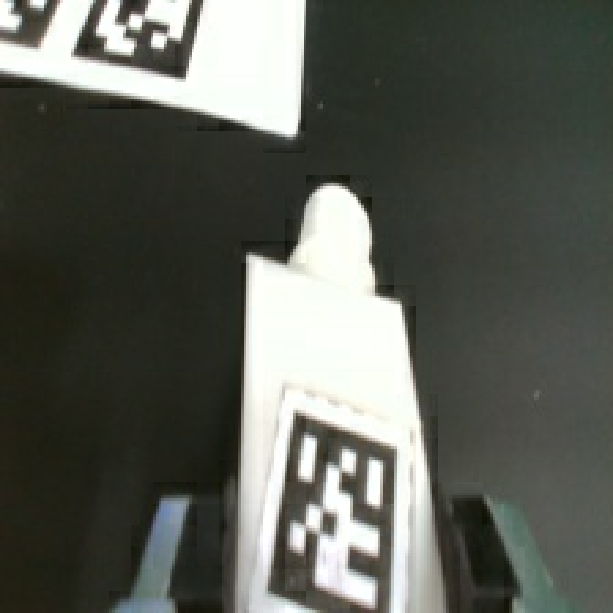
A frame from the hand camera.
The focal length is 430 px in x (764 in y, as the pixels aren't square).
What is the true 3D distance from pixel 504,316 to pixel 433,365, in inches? Somewhere around 1.3 in.
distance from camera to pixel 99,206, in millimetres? Approximately 153 mm.
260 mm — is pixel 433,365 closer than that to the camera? yes
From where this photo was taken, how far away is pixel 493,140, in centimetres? It's about 20.0 cm away.
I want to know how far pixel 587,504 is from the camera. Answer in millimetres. Its depth is about 134 mm.
